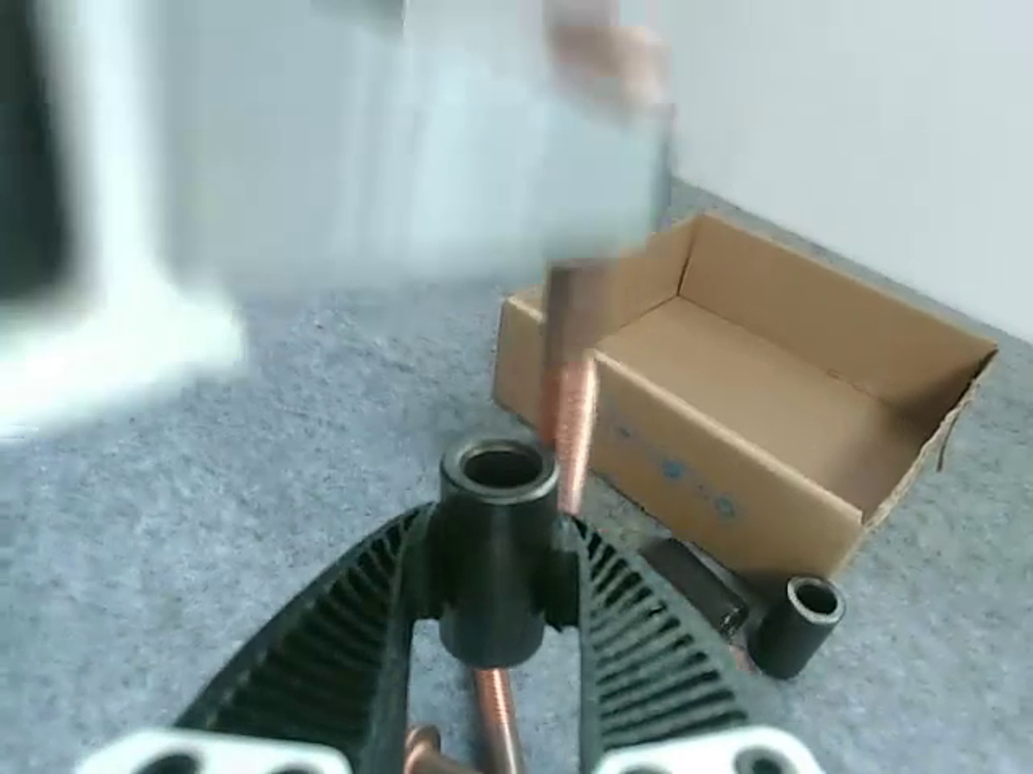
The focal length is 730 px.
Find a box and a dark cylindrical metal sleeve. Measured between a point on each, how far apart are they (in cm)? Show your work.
Box: at (780, 395), depth ≈ 34.4 cm
Dark cylindrical metal sleeve: at (804, 616), depth ≈ 21.3 cm
Difference across the image ≈ 7.3 cm
Depth difference = 34.4 - 21.3 = 13.1 cm
Distance = √(difference across the image² + depth difference²) = √(7.3² + 13.1²) = 15.0 cm
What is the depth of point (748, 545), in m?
0.247
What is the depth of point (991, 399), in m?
0.366
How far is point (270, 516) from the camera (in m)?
0.255
